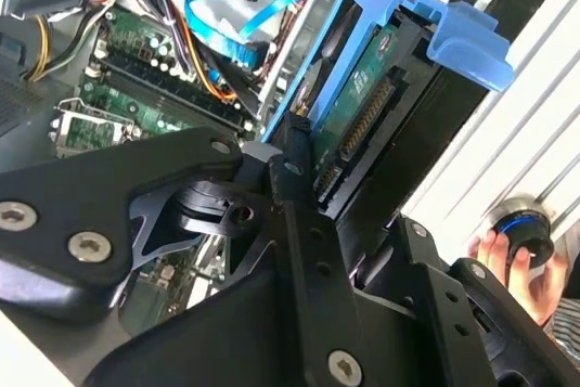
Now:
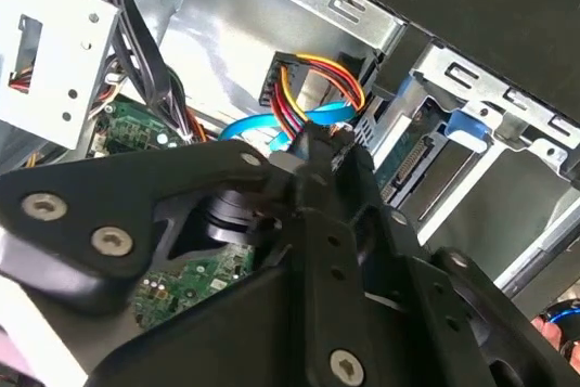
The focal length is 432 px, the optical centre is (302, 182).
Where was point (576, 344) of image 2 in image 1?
[520, 248]
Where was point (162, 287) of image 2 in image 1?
hidden
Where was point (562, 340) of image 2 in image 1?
[509, 247]
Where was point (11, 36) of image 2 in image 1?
out of view
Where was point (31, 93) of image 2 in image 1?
out of view
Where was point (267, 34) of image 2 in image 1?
out of view
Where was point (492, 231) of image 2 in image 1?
hidden
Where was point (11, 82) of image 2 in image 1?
out of view
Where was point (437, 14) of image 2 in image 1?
out of view
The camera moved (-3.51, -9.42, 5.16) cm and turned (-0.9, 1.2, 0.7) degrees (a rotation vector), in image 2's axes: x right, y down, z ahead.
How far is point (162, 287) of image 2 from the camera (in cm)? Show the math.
Same point in image 1: hidden, so can't triangulate
Depth: about 39.9 cm
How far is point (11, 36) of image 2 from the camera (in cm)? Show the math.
Same point in image 1: out of view, so can't triangulate
Depth: about 14.8 cm
